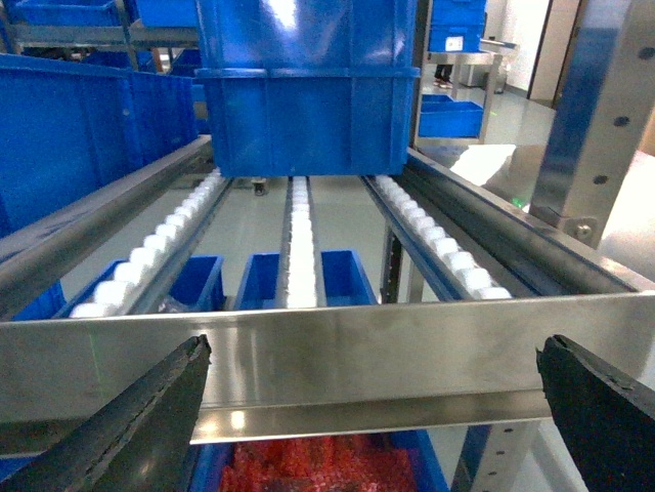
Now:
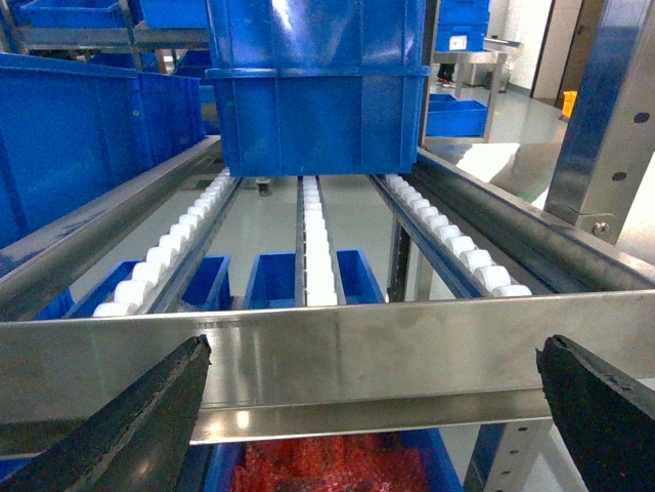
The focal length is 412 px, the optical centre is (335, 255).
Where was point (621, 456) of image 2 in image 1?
on the gripper
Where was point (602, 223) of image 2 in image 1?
[584, 226]
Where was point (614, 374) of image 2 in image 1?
on the gripper
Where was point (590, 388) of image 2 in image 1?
on the gripper
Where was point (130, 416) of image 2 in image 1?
on the gripper
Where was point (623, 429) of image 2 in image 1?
on the gripper
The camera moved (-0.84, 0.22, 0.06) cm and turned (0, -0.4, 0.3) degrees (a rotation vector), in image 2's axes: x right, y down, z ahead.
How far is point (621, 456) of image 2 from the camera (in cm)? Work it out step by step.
Match in image 1: it moves with the camera, so can't triangulate
Depth ≈ 7.5 cm
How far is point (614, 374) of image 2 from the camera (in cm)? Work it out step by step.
Match in image 1: it moves with the camera, so can't triangulate
Depth ≈ 8.5 cm
